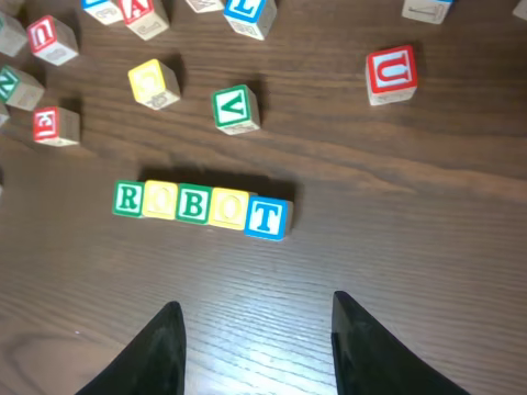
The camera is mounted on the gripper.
Is a leftward sweep from the image centre the one that risks meeting the yellow block at (160, 191)?
Yes.
A horizontal line sweeps down the photo from the top edge. Which of the yellow block at (160, 191) or the red-framed cube at (56, 121) does it touch first?
The red-framed cube.
From the camera's angle, does the green block at (195, 193) head right if it's pushed at the red-framed cube at (56, 121)?
No.
If the photo is revealed on screen with a downward wipe, which of the yellow cube at (152, 77) or the yellow block at (160, 191) shows up first?
The yellow cube.
From the camera's view, which side of the green block at (195, 193) should you push, right or left, to slide it away from the red-framed cube at (56, 121)?
Left.
